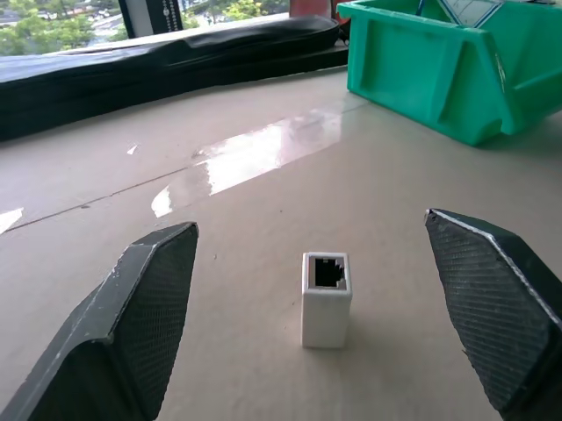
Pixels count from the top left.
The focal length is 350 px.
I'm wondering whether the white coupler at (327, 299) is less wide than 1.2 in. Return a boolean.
True

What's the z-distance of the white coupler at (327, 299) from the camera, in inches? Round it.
The white coupler at (327, 299) sits 5 in from the camera.

